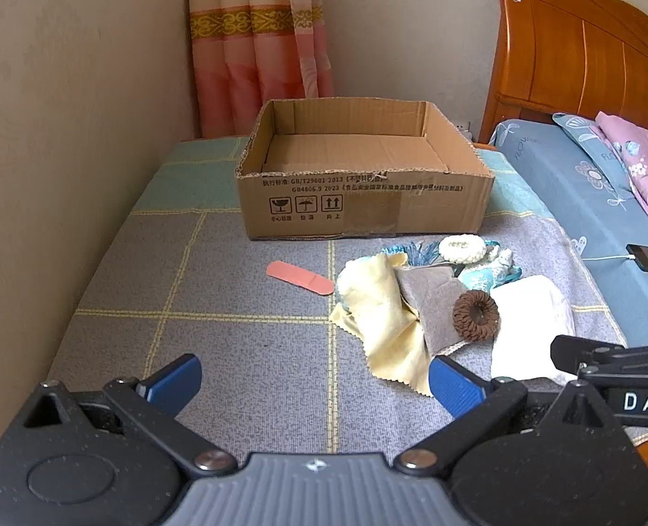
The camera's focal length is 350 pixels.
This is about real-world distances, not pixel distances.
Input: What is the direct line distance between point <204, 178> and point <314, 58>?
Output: approx. 54.9 cm
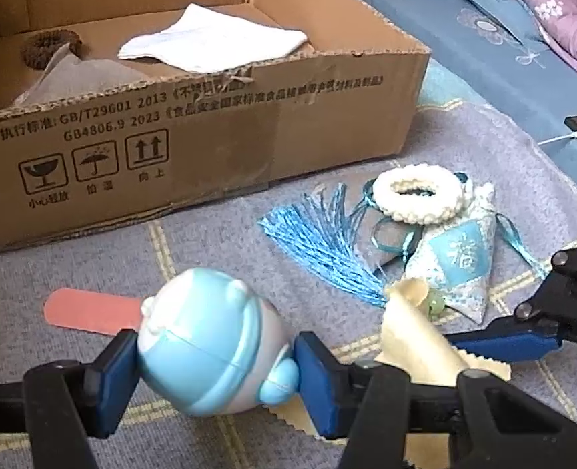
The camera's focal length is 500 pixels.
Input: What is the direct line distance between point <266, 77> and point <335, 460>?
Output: approx. 16.6 cm
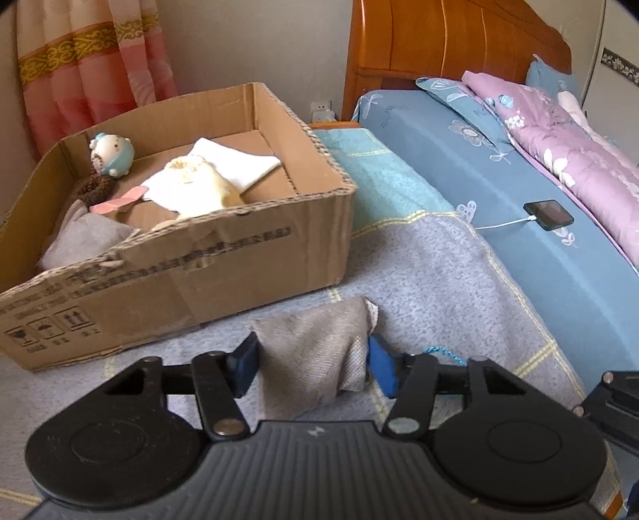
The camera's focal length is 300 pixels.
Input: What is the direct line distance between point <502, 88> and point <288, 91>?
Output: approx. 73.9 cm
